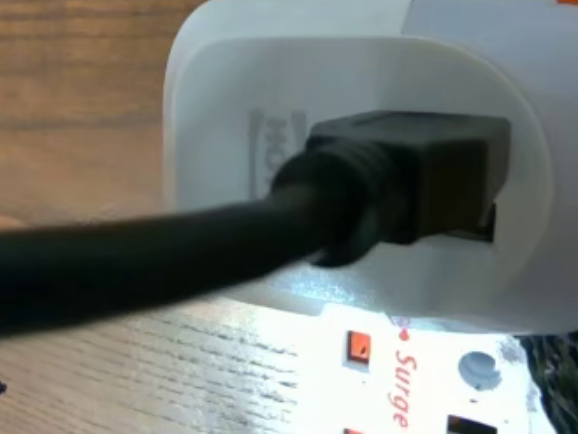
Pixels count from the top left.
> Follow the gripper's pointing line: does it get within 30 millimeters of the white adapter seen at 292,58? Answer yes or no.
No.
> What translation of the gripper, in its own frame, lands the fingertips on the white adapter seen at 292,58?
Right by 9 millimeters / up by 49 millimeters / forward by 6 millimeters.
